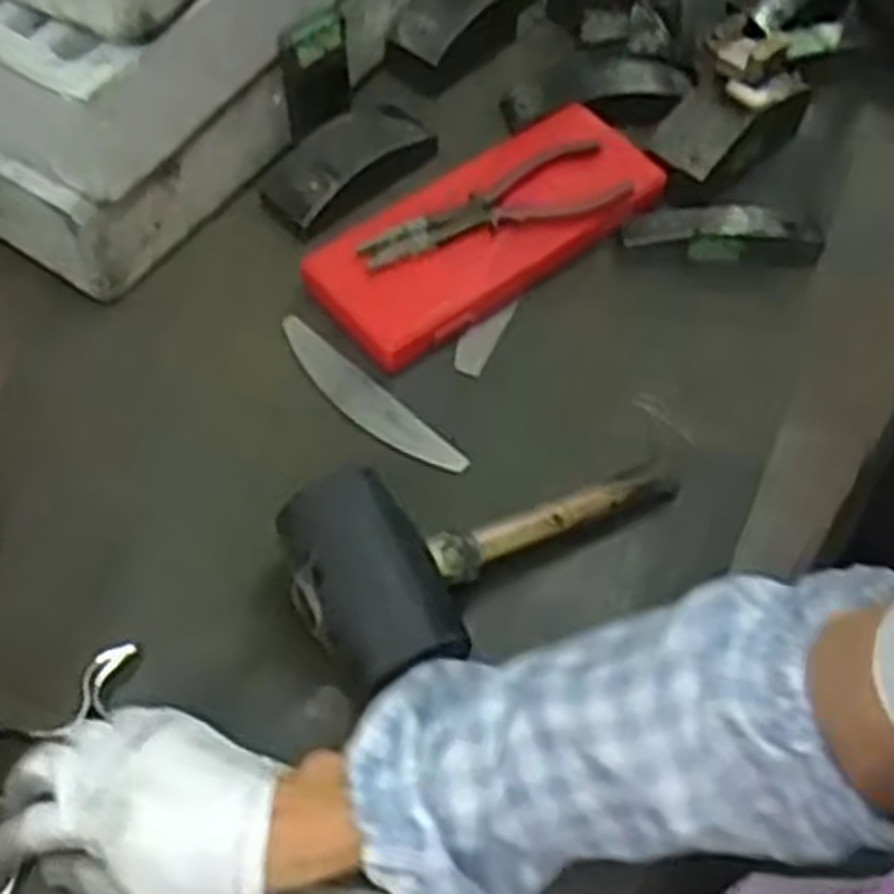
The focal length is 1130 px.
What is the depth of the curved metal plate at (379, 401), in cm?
71.4
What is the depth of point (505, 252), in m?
0.747
